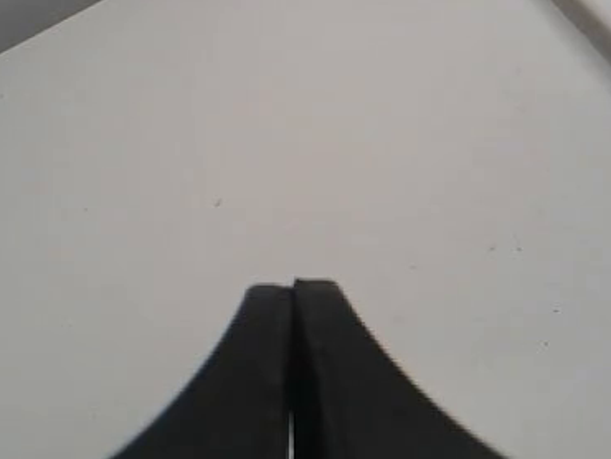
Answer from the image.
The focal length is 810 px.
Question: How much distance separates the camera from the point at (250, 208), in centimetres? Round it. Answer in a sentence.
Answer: The point at (250, 208) has a depth from the camera of 39 centimetres.

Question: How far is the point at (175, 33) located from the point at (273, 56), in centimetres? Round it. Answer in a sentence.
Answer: distance from the point at (175, 33) to the point at (273, 56) is roughly 9 centimetres

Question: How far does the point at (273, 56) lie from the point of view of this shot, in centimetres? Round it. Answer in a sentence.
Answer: In camera coordinates, the point at (273, 56) has a depth of 47 centimetres.

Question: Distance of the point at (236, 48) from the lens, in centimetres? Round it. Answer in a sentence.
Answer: The point at (236, 48) has a depth from the camera of 49 centimetres.

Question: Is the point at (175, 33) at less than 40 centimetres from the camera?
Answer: no

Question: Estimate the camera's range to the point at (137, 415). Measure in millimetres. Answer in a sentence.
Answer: The distance from the camera to the point at (137, 415) is 340 millimetres.

